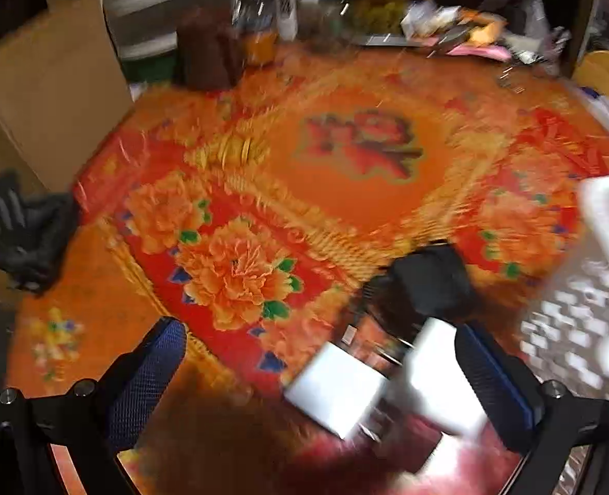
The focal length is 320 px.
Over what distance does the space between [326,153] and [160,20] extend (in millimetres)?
367

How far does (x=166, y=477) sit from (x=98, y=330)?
0.432ft

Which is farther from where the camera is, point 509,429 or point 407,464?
point 407,464

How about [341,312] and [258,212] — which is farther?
[258,212]

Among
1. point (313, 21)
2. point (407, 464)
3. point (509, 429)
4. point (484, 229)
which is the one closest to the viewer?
point (509, 429)

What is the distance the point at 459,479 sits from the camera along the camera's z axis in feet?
0.478

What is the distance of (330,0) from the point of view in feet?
1.178

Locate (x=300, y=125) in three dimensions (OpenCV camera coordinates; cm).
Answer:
(-0.5, -13.8, 34.0)

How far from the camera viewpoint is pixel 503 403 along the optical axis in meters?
0.068

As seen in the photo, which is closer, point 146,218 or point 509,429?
point 509,429

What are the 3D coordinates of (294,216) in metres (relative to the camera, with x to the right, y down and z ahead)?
(-0.008, -0.026, 0.270)

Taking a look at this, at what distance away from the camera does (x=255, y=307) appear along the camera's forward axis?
8.94 inches

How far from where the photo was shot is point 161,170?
319 millimetres

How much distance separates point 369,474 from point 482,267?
0.580 ft

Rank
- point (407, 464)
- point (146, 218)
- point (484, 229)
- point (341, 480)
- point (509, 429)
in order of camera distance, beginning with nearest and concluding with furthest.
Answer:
point (509, 429)
point (407, 464)
point (341, 480)
point (484, 229)
point (146, 218)

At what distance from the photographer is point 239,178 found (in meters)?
0.300

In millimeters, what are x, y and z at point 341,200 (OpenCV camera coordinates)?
(33, -41, 276)

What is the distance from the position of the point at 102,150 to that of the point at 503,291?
1.607ft

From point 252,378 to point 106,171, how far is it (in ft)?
1.005

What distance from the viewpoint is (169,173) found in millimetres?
315

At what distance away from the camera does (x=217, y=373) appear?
0.202m

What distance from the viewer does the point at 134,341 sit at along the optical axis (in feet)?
0.707

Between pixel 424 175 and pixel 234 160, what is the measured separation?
0.192m
